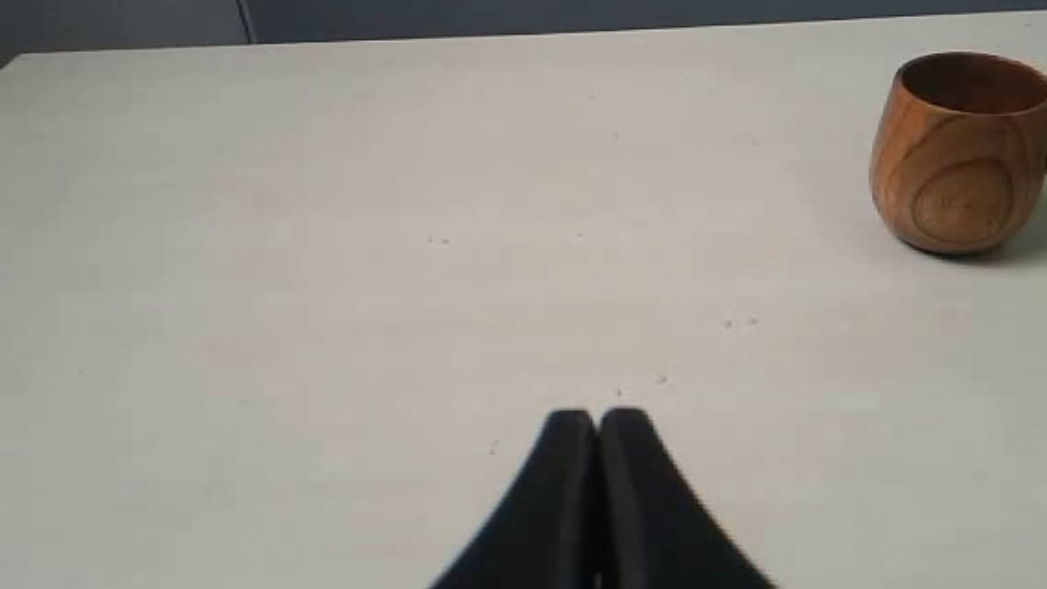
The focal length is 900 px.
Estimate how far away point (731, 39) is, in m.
0.650
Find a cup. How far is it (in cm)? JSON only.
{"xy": [963, 140], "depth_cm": 38.5}
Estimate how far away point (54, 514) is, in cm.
32.4
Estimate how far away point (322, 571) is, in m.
0.300
